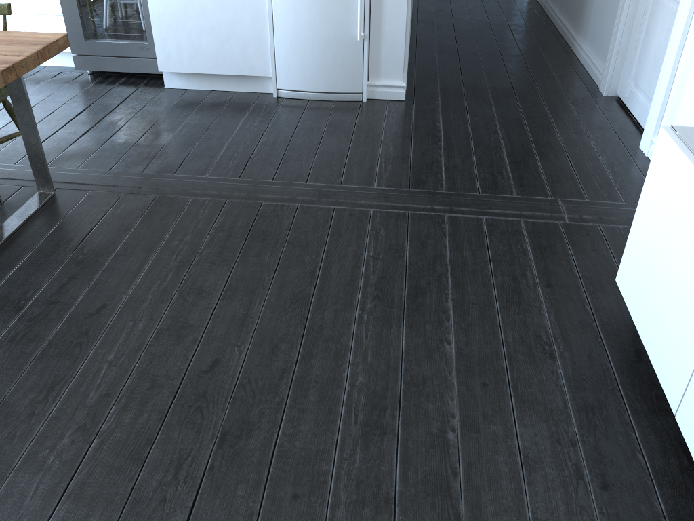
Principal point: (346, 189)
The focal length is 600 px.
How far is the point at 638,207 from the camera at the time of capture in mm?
2005

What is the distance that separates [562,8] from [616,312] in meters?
4.02

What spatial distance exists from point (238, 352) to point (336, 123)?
75.3 inches

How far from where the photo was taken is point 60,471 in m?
1.63

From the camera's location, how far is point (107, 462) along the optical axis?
165 cm

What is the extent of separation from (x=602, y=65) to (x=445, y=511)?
3548mm

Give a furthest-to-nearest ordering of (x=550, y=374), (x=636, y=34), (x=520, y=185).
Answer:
(x=636, y=34) > (x=520, y=185) > (x=550, y=374)

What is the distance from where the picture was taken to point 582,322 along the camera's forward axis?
215 cm

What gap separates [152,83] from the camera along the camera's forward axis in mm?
4230

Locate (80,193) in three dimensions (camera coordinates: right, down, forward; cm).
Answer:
(-130, 2, 291)

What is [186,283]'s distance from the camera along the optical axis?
91.4 inches

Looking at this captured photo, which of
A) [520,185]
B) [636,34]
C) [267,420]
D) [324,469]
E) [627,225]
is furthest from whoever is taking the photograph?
[636,34]

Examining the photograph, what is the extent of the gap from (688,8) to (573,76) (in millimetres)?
1511

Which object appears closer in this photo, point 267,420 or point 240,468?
point 240,468

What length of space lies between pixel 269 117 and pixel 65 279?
5.61ft

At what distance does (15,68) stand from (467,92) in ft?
9.10

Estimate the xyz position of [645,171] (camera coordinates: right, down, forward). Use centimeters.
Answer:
(157, -9, 315)

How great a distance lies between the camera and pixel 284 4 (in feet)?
12.1

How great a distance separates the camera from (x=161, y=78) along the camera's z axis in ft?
14.2

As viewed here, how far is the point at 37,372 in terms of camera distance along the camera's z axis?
193cm

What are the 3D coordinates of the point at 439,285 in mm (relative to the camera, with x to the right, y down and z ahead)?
(360, 376, 2321)

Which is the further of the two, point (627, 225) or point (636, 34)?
point (636, 34)

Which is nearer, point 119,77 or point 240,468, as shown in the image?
point 240,468
